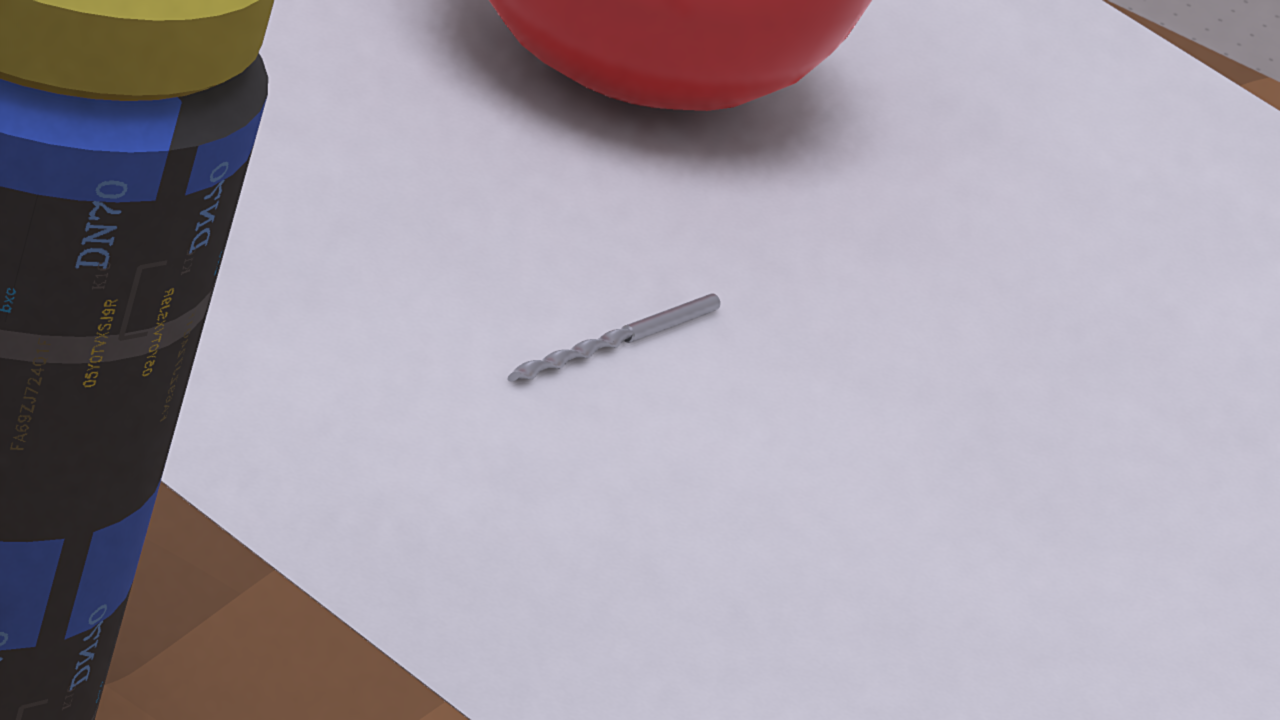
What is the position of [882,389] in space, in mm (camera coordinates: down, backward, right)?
(5, -943, 42)

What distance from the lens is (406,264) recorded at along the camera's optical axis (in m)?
0.93

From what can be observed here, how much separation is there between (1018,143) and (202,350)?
22.0 centimetres

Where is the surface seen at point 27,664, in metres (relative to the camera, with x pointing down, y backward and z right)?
(0.041, -0.732, -0.083)

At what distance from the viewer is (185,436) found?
86.2 centimetres

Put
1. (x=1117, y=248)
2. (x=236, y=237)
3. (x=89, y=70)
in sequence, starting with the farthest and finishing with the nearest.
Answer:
(x=1117, y=248) → (x=236, y=237) → (x=89, y=70)

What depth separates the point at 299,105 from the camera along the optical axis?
0.97m

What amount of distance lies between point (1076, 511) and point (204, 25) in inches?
10.86

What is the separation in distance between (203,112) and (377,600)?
152 mm

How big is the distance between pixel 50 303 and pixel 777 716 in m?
0.18

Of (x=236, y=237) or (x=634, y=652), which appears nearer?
(x=634, y=652)

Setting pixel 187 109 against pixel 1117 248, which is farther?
pixel 1117 248

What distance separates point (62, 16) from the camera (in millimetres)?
682

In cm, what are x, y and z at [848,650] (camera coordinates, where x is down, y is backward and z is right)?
(4.6, -86.2, 3.3)

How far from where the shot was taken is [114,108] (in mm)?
692

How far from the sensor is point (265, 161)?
0.95 m

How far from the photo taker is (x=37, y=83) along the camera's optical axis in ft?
2.25

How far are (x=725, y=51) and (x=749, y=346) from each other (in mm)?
66

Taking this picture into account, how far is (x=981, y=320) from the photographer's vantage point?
38.46 inches

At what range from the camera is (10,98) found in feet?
2.26

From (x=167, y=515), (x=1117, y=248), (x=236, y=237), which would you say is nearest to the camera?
(x=167, y=515)

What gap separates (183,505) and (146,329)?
0.444ft
